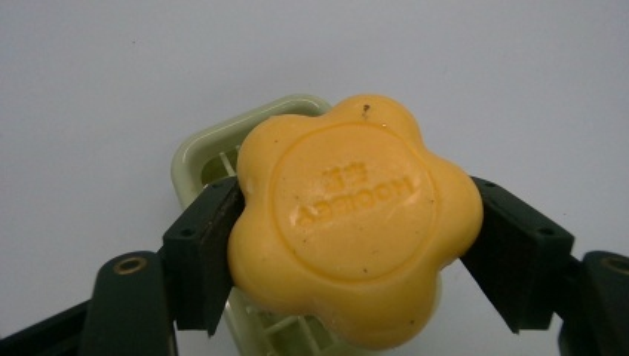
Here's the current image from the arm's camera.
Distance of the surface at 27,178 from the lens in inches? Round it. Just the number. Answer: 7
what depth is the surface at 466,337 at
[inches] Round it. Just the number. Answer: 6
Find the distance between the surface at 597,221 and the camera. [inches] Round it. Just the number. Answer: 7
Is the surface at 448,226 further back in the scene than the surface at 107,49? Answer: no
